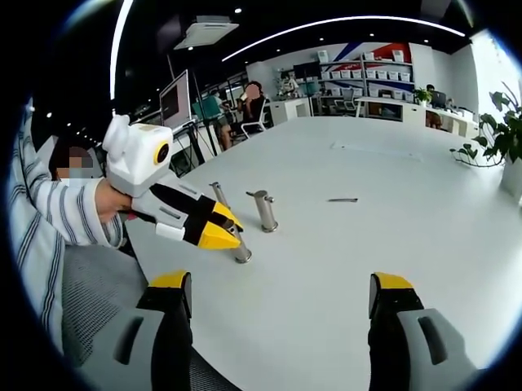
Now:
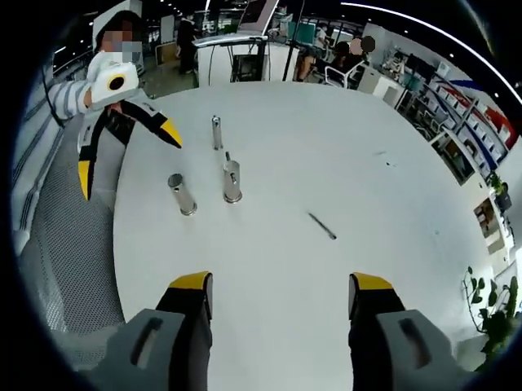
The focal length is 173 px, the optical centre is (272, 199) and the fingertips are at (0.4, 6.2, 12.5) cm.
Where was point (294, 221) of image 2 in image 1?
[325, 210]
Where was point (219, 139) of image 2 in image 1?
[225, 199]
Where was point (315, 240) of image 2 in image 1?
[348, 211]
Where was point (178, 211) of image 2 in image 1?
[235, 263]
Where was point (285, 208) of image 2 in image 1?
[312, 208]
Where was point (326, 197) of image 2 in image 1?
[329, 186]
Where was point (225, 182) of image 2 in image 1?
[260, 215]
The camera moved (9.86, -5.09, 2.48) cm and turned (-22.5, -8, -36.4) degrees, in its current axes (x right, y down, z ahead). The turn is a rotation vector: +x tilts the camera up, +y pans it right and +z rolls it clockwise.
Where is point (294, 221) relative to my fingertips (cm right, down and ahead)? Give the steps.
In image 1: (325, 210)
Lens distortion: small
Corrected for the turn = (325, 210) rotated by (22.5, 8, 36.4) degrees = (356, 184)
Parallax in x = 356 − 294 = 62 px
Pixels from centre = 356 − 272 = 84 px
Depth = (focal length × move right − pixels from centre × move ahead) ÷ parallax = (173 × 9.86 − 84 × 2.48) ÷ 62 = (1705.78 − 208.32) ÷ 62 = 1497.46 ÷ 62 = 24.2 cm
Right of the camera = (x − centre x) × depth ÷ focal length = (294 − 272) × 24.2 ÷ 173 = 3.1 cm
Down from the camera = (y − centre y) × depth ÷ focal length = (221 − 199) × 24.2 ÷ 173 = 3.1 cm
Offset = (right, down, depth) − fingertips = (3.1, 3.1, 24.2) − (0.4, 6.2, 12.5) = (2.7, -3.1, 11.7) cm
Is that point where the fingertips would close? no
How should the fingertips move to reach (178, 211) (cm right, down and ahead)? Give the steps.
In image 1: (235, 263)
Lens distortion: too large to triangulate
Estimated depth ≈ 21.7 cm
Right of the camera ≈ -13.2 cm
Down from the camera ≈ 1.7 cm
Offset = (right, down, depth) − fingertips = (-13.2, 1.7, 21.7) − (0.4, 6.2, 12.5) = (-13.6, -4.5, 9.2) cm
Is that point where the fingertips would close? no
